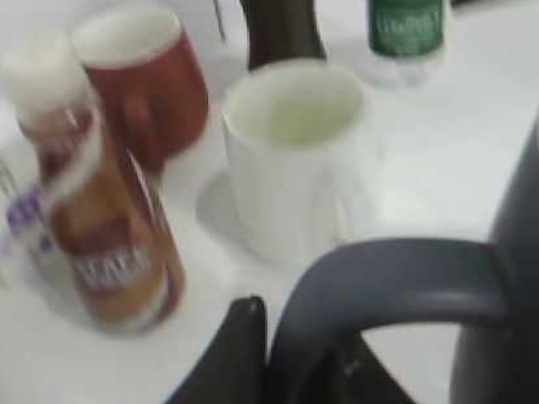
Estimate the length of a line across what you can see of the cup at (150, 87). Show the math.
Physical size ≈ 11.6 cm
Endpoints: (116, 8), (179, 151)
Size in pixels = √((179 - 116)² + (151 - 8)²) = 156 px
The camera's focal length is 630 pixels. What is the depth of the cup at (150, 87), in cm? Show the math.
Distance = focal length · physical size / size in pixels = 630 · 11.6 / 156 = 46.8 cm
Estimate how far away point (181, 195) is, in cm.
43.1
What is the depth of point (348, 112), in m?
0.362
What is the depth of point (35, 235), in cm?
37.7
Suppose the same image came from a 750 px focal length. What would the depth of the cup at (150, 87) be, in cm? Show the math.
Distance = focal length · physical size / size in pixels = 750 · 11.6 / 156 = 55.8 cm
